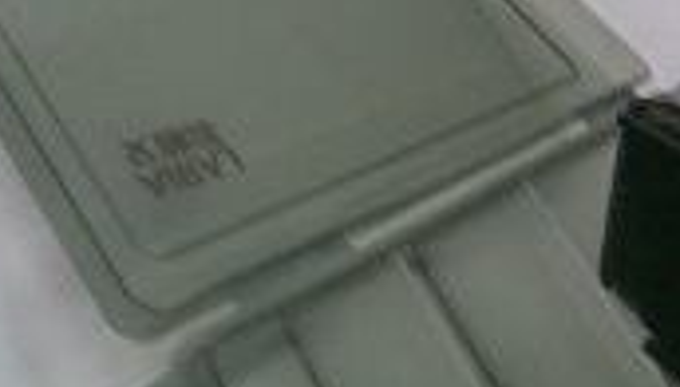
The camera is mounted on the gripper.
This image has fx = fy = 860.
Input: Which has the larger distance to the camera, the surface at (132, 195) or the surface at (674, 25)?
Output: The surface at (674, 25).
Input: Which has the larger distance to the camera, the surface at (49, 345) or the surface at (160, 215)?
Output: The surface at (160, 215).
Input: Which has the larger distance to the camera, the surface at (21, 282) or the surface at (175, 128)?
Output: The surface at (175, 128).
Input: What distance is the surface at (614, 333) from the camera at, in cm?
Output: Around 20.5 cm.
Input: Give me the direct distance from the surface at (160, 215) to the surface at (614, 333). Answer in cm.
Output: Around 10.2 cm.
